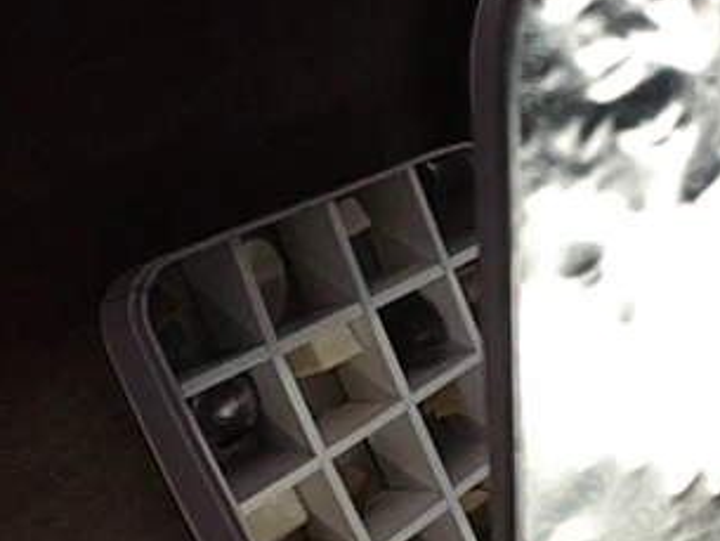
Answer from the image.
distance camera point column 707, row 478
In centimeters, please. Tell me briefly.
Approximately 10.4 centimeters.
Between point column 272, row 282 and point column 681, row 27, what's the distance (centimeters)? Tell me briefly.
It comes to 25.6 centimeters.
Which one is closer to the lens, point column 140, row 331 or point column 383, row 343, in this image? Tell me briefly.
Point column 140, row 331 is closer to the camera.
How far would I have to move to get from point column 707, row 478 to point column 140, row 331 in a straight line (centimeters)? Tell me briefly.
The distance is about 20.5 centimeters.
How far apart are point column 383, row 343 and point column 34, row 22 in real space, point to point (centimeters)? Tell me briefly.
About 19.6 centimeters, straight-line.
